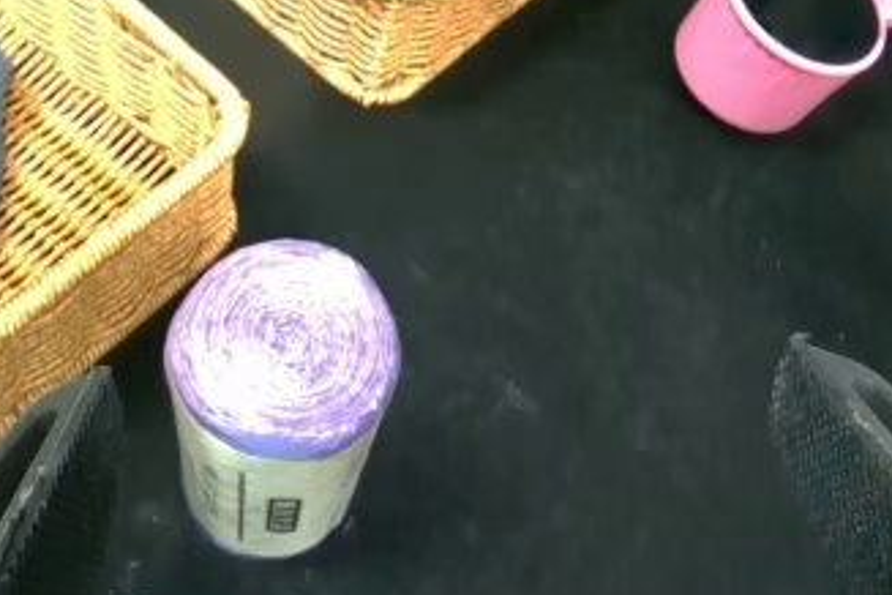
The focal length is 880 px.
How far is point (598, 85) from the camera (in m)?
0.450
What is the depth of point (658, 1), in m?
0.484
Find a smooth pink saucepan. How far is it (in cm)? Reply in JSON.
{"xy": [754, 80], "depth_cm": 42.3}
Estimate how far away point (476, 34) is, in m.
0.435
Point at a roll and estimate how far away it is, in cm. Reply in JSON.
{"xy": [279, 350], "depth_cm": 23.3}
